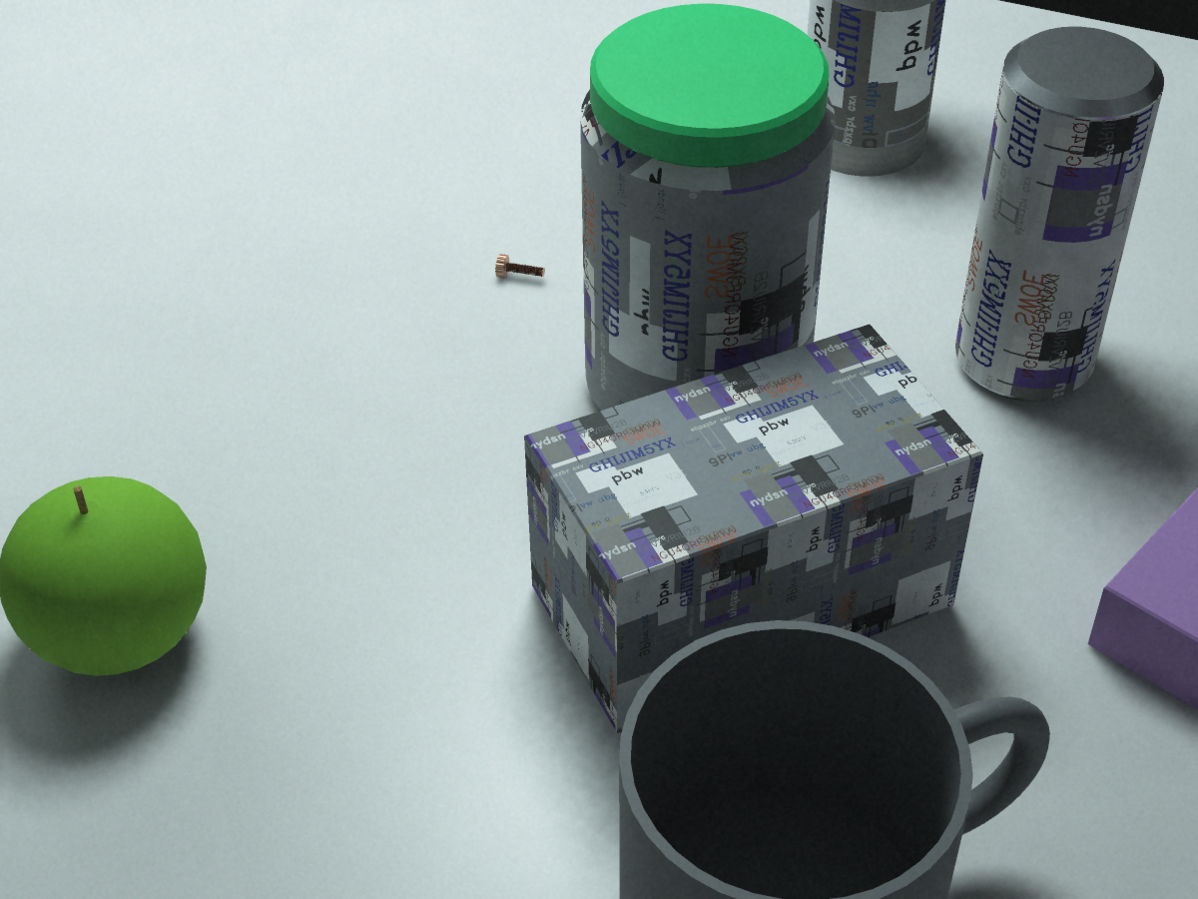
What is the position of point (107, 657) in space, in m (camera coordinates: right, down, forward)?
(-0.154, 0.065, 0.560)

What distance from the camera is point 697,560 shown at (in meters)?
0.529

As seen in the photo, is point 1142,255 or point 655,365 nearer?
point 655,365

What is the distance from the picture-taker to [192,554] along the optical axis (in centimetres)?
57.2

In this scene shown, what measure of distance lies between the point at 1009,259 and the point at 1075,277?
24 millimetres

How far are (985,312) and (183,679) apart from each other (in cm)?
31.3

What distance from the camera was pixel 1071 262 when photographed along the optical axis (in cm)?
62.7

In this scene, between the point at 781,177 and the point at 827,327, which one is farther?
the point at 827,327

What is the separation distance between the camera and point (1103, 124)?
586mm

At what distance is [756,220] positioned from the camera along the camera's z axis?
58.4 centimetres

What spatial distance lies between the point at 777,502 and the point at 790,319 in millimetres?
105

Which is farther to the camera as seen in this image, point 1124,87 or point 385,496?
point 385,496

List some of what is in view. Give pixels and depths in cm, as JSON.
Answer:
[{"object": "mug", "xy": [806, 770], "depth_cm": 54.1}, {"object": "bolt", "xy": [515, 268], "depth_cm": 72.9}]

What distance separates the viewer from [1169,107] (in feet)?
2.680

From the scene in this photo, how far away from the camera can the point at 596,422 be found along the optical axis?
1.859ft

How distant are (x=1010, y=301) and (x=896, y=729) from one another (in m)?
0.204

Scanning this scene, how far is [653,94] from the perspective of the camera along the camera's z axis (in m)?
0.576

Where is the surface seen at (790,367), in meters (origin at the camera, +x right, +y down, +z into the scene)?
(0.062, -0.027, 0.584)
